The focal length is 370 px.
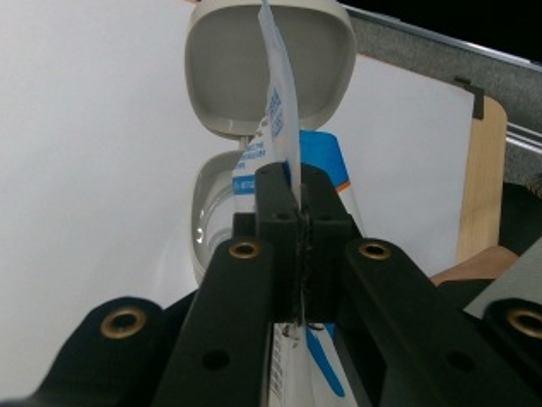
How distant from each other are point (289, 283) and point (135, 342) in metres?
0.040

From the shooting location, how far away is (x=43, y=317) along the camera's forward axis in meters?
0.247

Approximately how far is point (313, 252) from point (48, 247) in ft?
0.829

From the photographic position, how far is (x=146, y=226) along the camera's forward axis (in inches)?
11.19

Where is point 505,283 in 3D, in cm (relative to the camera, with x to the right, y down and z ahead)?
(6.6, 2.2, 10.5)

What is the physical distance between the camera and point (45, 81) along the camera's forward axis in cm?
33.7

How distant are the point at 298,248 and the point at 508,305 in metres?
0.042

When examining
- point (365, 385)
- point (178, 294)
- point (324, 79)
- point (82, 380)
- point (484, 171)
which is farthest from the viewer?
point (484, 171)

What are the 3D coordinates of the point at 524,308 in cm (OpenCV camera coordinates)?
(4.4, 1.8, 6.5)

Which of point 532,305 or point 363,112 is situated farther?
point 363,112

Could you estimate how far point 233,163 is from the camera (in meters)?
0.199

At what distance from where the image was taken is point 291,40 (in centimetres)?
15.6

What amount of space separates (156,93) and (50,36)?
130 millimetres

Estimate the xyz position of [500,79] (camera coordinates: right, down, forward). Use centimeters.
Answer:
(78.6, -42.6, 128.2)

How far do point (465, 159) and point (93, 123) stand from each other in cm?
33.8

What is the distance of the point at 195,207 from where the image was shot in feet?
0.611

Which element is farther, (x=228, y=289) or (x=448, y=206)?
(x=448, y=206)

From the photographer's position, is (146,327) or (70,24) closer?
(146,327)

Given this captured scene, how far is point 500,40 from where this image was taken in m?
1.224

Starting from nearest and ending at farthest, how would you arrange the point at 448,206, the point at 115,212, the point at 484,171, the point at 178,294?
the point at 178,294 < the point at 115,212 < the point at 448,206 < the point at 484,171

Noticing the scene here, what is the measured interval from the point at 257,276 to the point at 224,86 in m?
0.128

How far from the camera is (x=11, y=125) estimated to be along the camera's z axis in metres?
0.312

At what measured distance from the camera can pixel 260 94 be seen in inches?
7.21
